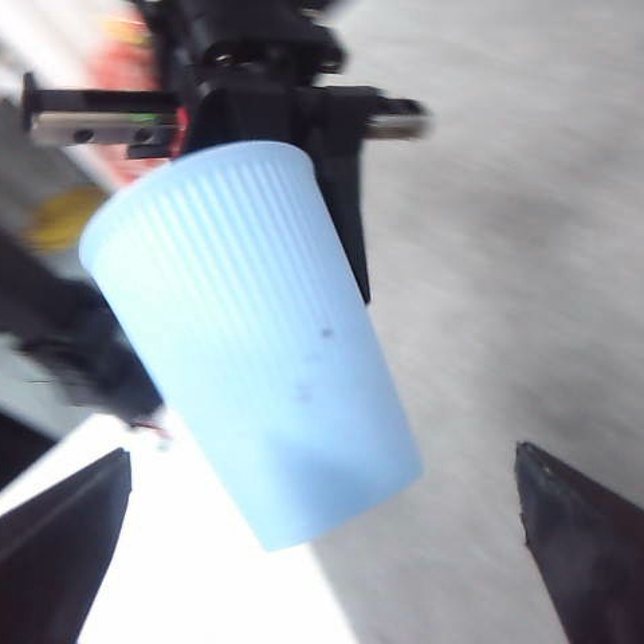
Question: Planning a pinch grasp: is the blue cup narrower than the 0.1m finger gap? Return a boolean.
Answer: true

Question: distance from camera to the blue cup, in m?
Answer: 0.159m.

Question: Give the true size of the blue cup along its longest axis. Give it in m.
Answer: It's about 0.106m long.

